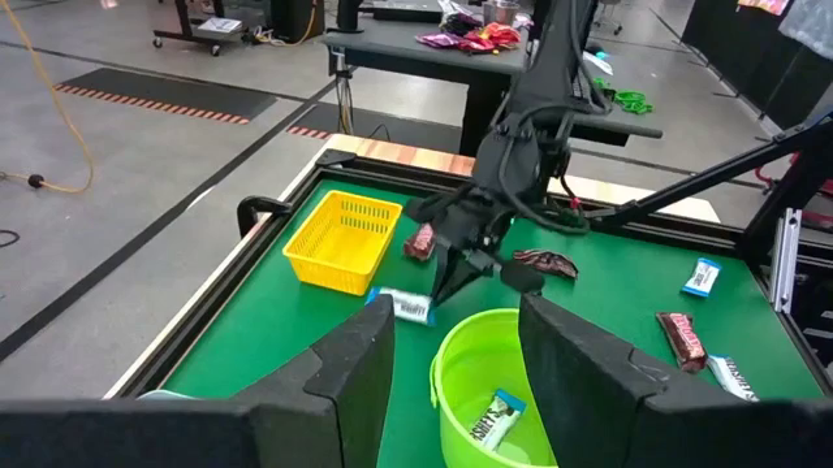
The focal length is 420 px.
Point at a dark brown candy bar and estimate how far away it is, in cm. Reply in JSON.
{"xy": [678, 323], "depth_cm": 52.8}
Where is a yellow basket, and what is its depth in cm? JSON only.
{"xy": [336, 246], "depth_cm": 61.6}
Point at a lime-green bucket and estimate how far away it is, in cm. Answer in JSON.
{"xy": [478, 368], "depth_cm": 41.6}
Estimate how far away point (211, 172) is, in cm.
229.5
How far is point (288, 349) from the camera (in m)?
0.473
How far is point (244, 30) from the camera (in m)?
4.058
